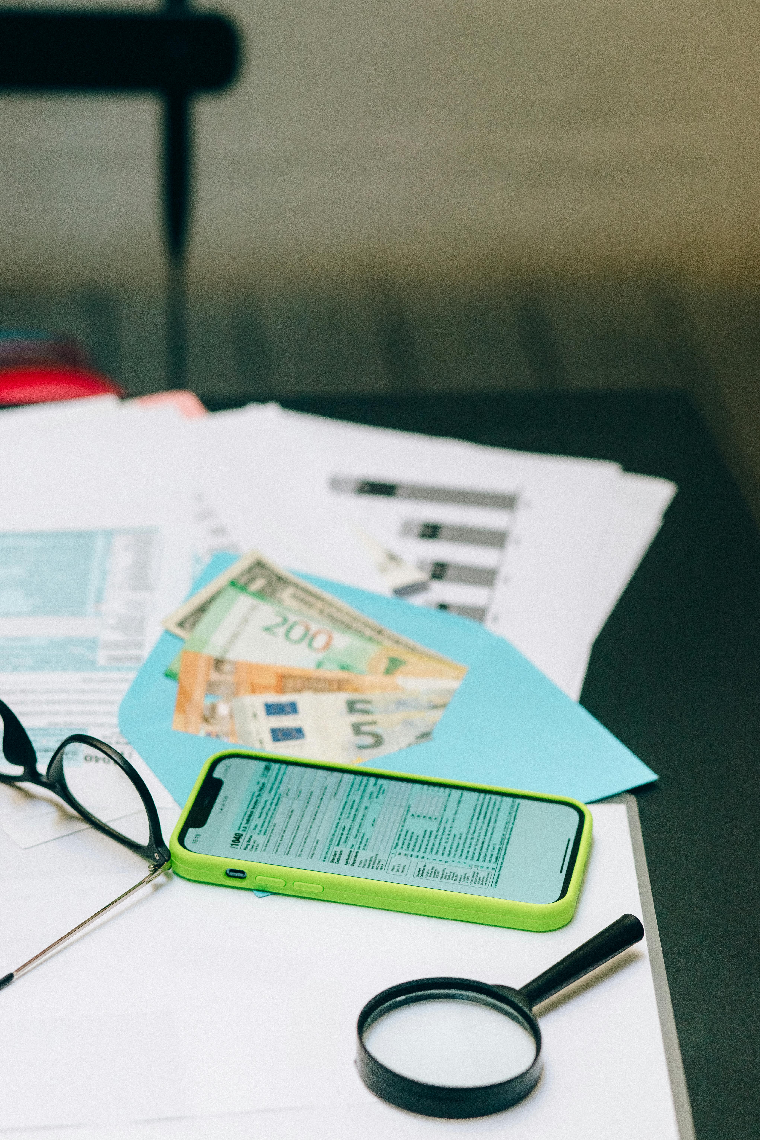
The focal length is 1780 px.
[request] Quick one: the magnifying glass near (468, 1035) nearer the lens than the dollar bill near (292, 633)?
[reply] Yes
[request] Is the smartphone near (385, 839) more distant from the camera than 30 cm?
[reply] Yes
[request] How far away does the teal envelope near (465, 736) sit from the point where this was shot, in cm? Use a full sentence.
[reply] The range from the camera to the teal envelope near (465, 736) is 67.0 cm.
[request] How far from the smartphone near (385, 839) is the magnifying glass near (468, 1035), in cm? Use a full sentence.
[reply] From the magnifying glass near (468, 1035) to the smartphone near (385, 839) it is 8.3 cm.
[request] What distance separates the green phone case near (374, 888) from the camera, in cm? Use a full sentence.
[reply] From where the picture was taken, the green phone case near (374, 888) is about 59.5 cm away.
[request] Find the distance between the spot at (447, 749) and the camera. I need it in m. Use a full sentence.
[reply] The estimated depth of the spot at (447, 749) from the camera is 0.664 m.
